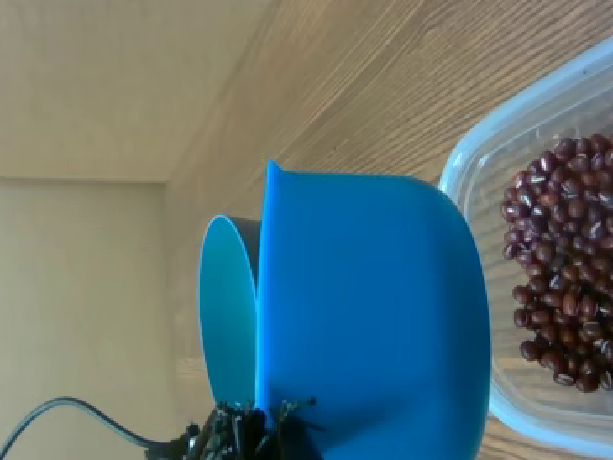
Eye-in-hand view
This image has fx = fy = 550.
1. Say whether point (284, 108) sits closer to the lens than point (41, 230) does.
yes
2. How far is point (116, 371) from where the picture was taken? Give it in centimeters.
approximately 107.6 cm
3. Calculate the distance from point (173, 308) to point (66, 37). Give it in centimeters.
approximately 62.7 cm
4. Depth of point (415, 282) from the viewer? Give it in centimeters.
approximately 10.7 cm
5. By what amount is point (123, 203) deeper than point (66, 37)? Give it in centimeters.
approximately 52.4 cm
